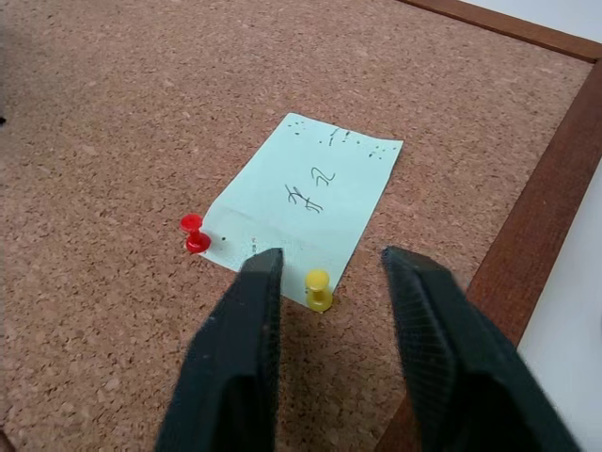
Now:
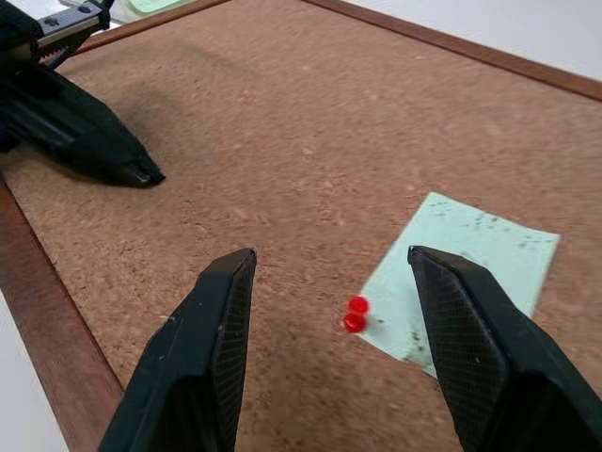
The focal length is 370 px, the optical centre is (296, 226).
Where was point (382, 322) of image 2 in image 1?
[225, 239]
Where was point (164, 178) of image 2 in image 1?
[4, 121]
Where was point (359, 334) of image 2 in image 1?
[202, 254]
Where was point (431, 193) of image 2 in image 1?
[290, 114]
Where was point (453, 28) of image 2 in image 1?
out of view
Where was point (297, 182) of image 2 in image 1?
[154, 114]
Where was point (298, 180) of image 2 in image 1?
[155, 112]
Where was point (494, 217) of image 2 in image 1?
[347, 132]
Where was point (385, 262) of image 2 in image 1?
[232, 183]
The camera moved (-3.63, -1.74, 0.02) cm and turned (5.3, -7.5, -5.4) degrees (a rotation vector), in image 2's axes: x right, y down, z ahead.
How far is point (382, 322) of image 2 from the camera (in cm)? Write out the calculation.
In image 1: (225, 239)
Lens distortion: small
Corrected for the turn = (225, 239) rotated by (-5.3, 7.5, 5.4) degrees = (271, 269)
Disparity in x = 271 - 382 = -111 px
Pixels from centre = 271 - 296 = -25 px
Depth = (focal length · move right - pixels from centre · move ahead) / disparity = (370 · (-3.63) - (-25) · 0.02) / (-111) = (-1343.1 - (-0.5)) / (-111) = -1342.6 / (-111) = 12.1 cm
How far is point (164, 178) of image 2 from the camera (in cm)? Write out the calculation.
In image 1: (4, 121)
Lens distortion: small
Corrected for the turn = (4, 121) rotated by (-5.3, 7.5, 5.4) degrees = (89, 142)
Disparity in x = 89 - 164 = -75 px
Pixels from centre = 89 - 296 = -207 px
Depth = (focal length · move right - pixels from centre · move ahead) / disparity = (370 · (-3.63) - (-207) · 0.02) / (-75) = (-1343.1 - (-4.14)) / (-75) = -1338.96 / (-75) = 17.9 cm
